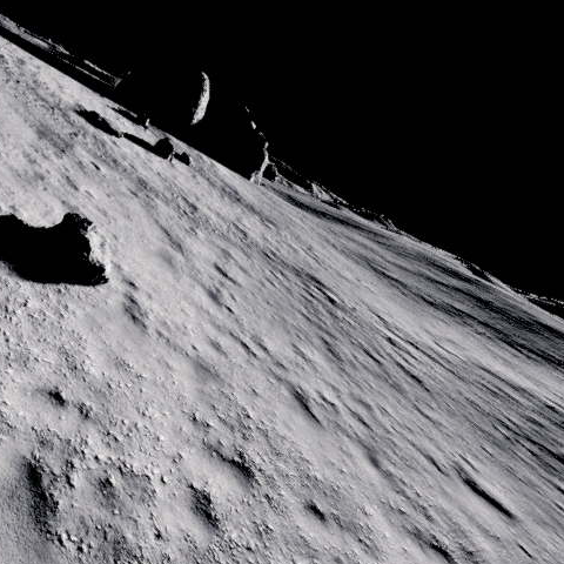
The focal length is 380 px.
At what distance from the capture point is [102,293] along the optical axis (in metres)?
7.17

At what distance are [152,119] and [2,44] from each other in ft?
50.3

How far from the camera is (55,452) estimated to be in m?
3.78

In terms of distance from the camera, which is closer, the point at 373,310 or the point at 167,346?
the point at 167,346

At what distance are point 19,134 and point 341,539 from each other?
14.4 meters

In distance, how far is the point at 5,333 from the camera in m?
4.76

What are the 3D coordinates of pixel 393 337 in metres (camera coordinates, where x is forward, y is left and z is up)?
(19.85, -5.65, -2.97)

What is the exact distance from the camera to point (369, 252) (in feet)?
172

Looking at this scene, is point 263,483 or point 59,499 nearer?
point 59,499

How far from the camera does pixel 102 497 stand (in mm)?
3689

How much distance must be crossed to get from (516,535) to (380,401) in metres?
4.19

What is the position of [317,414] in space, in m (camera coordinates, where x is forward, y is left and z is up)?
(8.31, -0.78, -2.99)

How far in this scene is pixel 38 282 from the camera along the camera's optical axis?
6153mm

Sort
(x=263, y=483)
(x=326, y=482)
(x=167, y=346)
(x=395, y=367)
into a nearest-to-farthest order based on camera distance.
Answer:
(x=263, y=483)
(x=326, y=482)
(x=167, y=346)
(x=395, y=367)

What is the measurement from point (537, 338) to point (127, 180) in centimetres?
4763

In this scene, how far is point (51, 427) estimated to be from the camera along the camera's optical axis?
4.00 m

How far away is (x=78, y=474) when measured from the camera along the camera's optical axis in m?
3.74

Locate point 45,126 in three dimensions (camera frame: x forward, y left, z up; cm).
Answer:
(1469, 940, 611)

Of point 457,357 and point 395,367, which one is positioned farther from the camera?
point 457,357

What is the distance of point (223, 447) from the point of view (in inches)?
219

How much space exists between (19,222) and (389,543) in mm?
9174

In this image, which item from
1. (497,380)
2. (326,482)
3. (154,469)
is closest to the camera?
(154,469)

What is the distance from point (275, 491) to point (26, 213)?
769 centimetres
